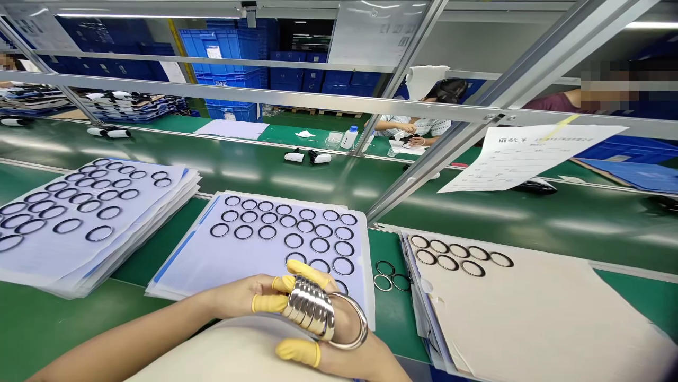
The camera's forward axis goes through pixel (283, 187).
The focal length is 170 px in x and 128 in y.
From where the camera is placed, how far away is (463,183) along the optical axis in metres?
0.323

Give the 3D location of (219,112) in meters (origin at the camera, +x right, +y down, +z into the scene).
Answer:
(-0.604, -0.935, 1.578)

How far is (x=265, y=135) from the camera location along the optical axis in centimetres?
126.9

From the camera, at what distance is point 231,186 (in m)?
1.202

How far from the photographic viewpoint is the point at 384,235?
63.3 centimetres

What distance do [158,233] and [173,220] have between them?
0.243 feet

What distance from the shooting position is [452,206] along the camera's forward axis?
2.467ft

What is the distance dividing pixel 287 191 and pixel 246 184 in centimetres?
33.1

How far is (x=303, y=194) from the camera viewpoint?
134.5cm

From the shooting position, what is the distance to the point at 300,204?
0.594 meters

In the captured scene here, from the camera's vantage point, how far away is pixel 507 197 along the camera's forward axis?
2.541 feet

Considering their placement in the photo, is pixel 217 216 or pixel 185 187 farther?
pixel 185 187

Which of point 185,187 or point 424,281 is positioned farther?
point 185,187

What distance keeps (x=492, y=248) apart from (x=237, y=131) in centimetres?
156.9

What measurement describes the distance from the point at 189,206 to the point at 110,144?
122.1 cm

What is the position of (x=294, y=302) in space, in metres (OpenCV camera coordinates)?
(0.012, 0.158, 0.174)

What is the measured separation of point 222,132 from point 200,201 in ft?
2.741

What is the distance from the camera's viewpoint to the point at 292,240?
0.484 metres

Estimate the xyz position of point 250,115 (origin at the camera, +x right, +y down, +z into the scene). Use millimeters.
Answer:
(-329, -938, 1650)

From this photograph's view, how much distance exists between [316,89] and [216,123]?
3.439 metres
